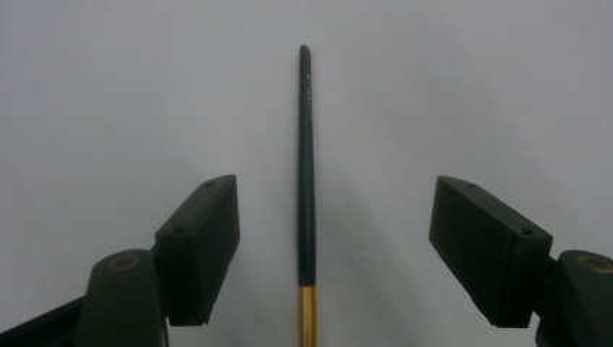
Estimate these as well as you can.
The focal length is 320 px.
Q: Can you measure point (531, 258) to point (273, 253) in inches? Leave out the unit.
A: 3.8
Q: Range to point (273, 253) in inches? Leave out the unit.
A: 5.5
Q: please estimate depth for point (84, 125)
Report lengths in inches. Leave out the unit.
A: 5.7
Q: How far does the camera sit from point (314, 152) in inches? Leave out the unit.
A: 5.8
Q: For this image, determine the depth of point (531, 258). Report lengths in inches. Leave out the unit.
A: 2.6
